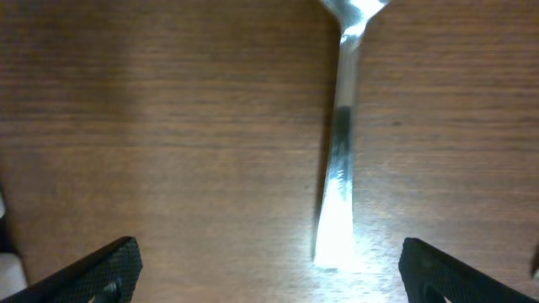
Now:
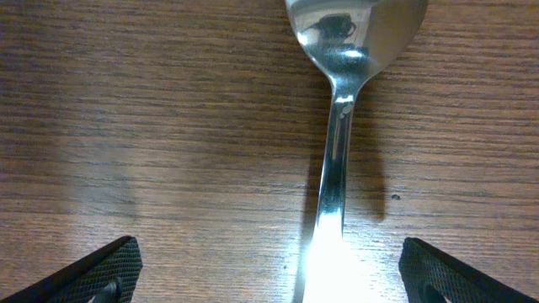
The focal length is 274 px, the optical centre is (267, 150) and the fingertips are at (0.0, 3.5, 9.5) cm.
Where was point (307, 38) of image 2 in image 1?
out of view
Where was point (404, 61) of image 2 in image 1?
[402, 6]
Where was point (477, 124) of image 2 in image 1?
[464, 59]
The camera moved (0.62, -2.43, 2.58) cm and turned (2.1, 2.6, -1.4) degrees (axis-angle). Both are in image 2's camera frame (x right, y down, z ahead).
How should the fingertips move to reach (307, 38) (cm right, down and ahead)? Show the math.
Same point in image 1: out of view, so can't triangulate
Depth by eye ≈ 7.8 cm
Right of the camera = (x − centre x) × depth / focal length = (307 − 267) × 7.8 / 274 = 1.1 cm
Down from the camera = (y − centre y) × depth / focal length = (38 − 150) × 7.8 / 274 = -3.2 cm
From the fingertips = (right, down, depth) − fingertips = (1.1, -3.2, 7.8) − (0.0, 3.5, 9.5) = (1.1, -6.7, -1.7) cm
Is that point where the fingertips would close? no
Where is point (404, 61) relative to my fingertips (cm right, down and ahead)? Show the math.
Same point in image 1: (402, 6)
Lens distortion: small
Corrected for the turn = (402, 6) rotated by (-2.1, -2.6, 1.4) degrees = (388, 24)
Disparity in y = 24 − 61 = -37 px
Pixels from centre = 24 − 150 = -126 px
Depth = (focal length × move down − pixels from centre × move ahead) / disparity = (274 × (-2.43) − (-126) × 2.58) / (-37) = (-665.82 − (-325.08)) / (-37) = -340.74 / (-37) = 9.2 cm
Right of the camera = (x − centre x) × depth / focal length = (404 − 267) × 9.2 / 274 = 4.6 cm
Down from the camera = (y − centre y) × depth / focal length = (61 − 150) × 9.2 / 274 = -3.0 cm
From the fingertips = (right, down, depth) − fingertips = (4.6, -3.0, 9.2) − (0.0, 3.5, 9.5) = (4.6, -6.5, -0.3) cm
Is that point where the fingertips would close? no
